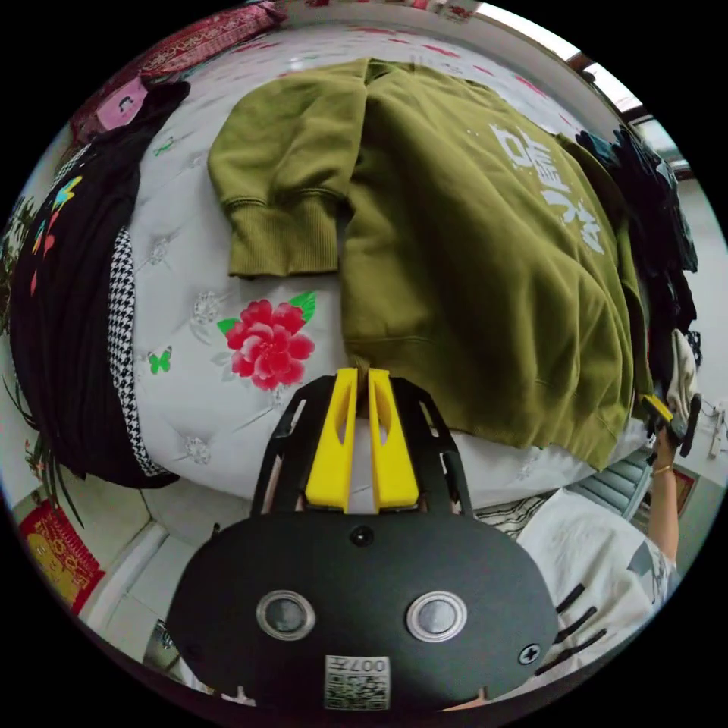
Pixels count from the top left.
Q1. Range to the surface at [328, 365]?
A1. 19.6 cm

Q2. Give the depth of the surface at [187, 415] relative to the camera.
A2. 17.9 cm

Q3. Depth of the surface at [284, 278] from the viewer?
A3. 18.7 cm

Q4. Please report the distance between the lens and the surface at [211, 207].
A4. 16.5 cm

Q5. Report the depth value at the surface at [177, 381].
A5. 17.6 cm

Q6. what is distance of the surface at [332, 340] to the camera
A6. 19.5 cm

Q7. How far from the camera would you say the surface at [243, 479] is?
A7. 19.5 cm

